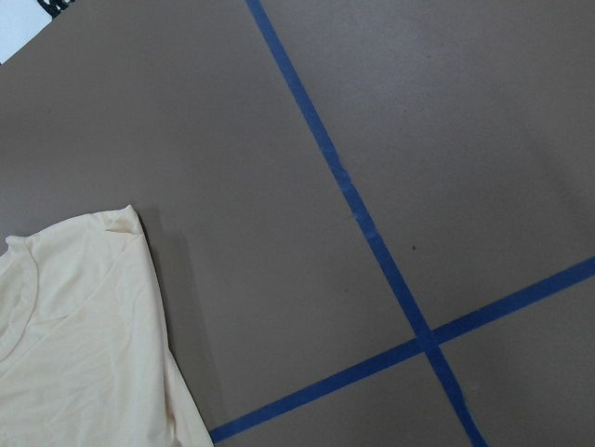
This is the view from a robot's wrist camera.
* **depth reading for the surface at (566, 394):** 0.253 metres
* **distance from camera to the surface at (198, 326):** 0.335 metres
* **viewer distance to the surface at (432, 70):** 0.292 metres
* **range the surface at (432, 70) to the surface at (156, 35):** 0.234 metres
